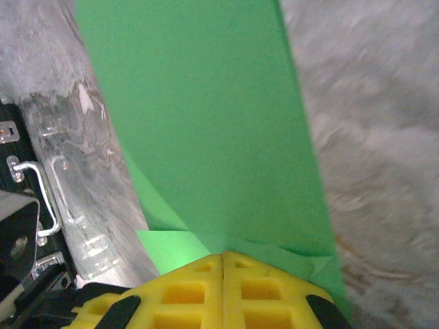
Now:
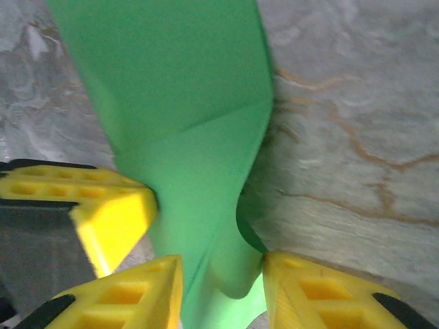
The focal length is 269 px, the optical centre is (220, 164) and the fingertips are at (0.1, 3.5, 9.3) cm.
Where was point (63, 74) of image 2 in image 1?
[106, 135]
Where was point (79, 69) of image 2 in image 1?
[118, 138]
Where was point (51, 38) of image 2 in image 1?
[96, 99]
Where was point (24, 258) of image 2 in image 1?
out of view
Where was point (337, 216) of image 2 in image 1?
out of view
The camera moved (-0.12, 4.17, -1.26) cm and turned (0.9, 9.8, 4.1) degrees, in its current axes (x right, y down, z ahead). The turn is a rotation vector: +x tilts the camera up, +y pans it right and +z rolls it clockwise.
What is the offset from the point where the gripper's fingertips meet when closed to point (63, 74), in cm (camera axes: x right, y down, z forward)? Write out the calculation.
Match in image 1: (106, 135)
Lens distortion: small
Corrected for the turn = (106, 135) rotated by (-0.9, -9.8, -4.1) degrees = (45, 147)
Disparity in y = 147 - 74 = 73 px
Pixels from centre = 147 - 164 = -17 px
Depth = (focal length · move down - pixels from centre · move ahead) / disparity = (269 · 4.17 - (-17) · (-1.26)) / 73 = (1121.73 - 21.42) / 73 = 1100.31 / 73 = 15.1 cm
Right of the camera ≈ -8.9 cm
Down from the camera ≈ -5.2 cm
From the fingertips = (right, down, depth) - fingertips = (-8.9, -5.2, 15.1) - (0.1, 3.5, 9.3) = (-9.0, -8.7, 5.8) cm
If I closed now, would that point be between the fingertips? no
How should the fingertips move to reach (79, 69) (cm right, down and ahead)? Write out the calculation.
Match in image 1: (118, 138)
Lens distortion: small
Corrected for the turn = (118, 138) rotated by (-0.9, -9.8, -4.1) degrees = (60, 150)
Disparity in y = 150 - 69 = 81 px
Pixels from centre = 150 - 164 = -14 px
Depth = (focal length · move down - pixels from centre · move ahead) / disparity = (269 · 4.17 - (-14) · (-1.26)) / 81 = (1121.73 - 17.64) / 81 = 1104.09 / 81 = 13.6 cm
Right of the camera = (x - centre x) · depth / focal length = (79 - 220) · 13.6 / 269 = -7.1 cm
Down from the camera = (y - centre y) · depth / focal length = (69 - 164) · 13.6 / 269 = -4.8 cm
From the fingertips = (right, down, depth) - fingertips = (-7.1, -4.8, 13.6) - (0.1, 3.5, 9.3) = (-7.2, -8.3, 4.3) cm
If I closed now, would that point be between the fingertips? no
